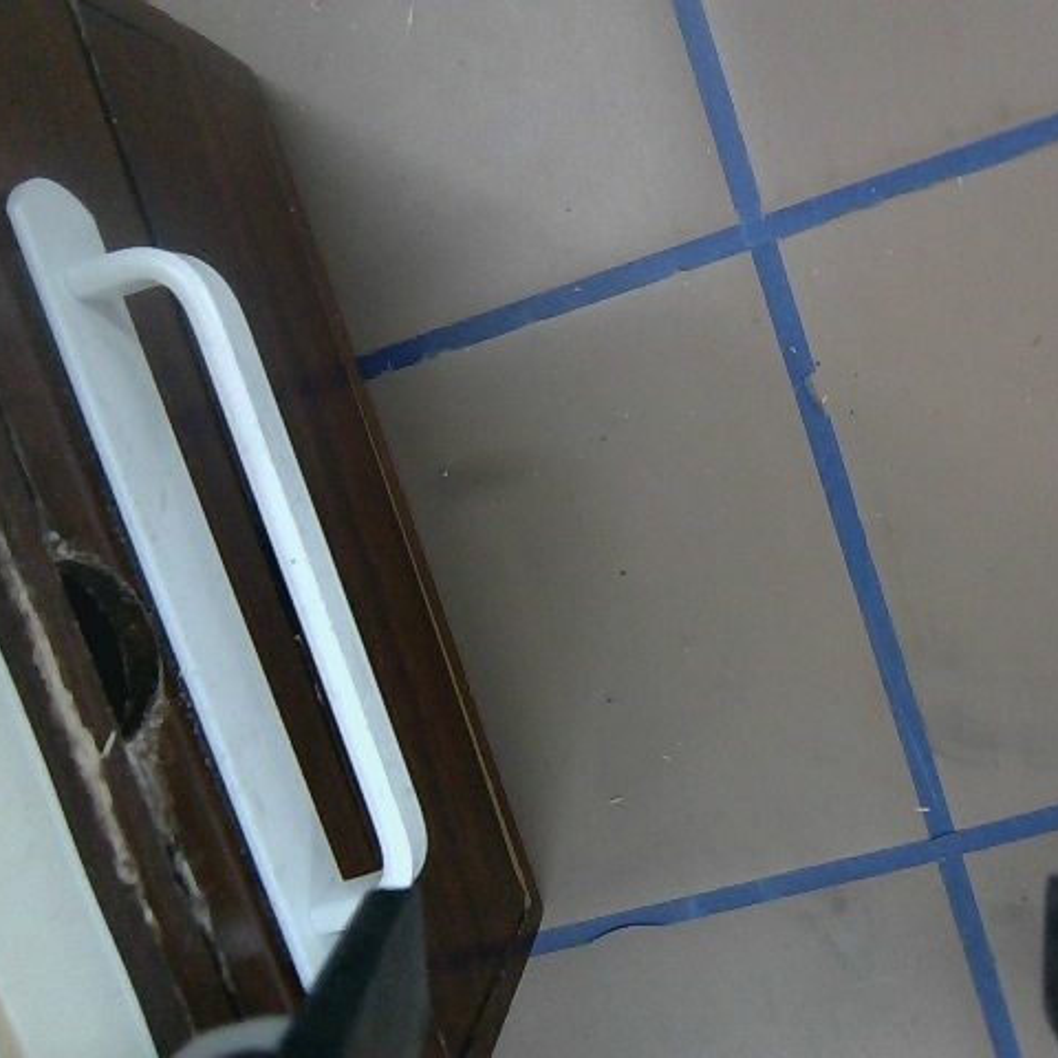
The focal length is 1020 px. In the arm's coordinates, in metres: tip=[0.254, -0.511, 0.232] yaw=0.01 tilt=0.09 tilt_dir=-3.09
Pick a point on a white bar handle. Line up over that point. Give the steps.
White bar handle: at (84, 281)
Going straight down, the gripper lands at: (743, 617)
Error right in the image ≈ -0.140 m
Error up in the image ≈ 0.109 m
Image right, in the arm's axes = (cos(yaw), sin(yaw)) = (cos(0.01), sin(0.01)) = (1.000, 0.010)
Image up, in the arm's axes = (-sin(yaw), cos(yaw)) = (-0.010, 1.000)
Move = error right × image right + error up × image up = -0.140 × (1.000, 0.010) + 0.109 × (-0.010, 1.000) = (-0.141, 0.108) m
New position = tip + move = (0.254, -0.511) + (-0.141, 0.108) = (0.113, -0.403) m
Distance to move = √((-0.141)² + 0.108²) = 0.178 m
Already lined up (within 0.02 m)? 0.178 ≥ 0.02, so no
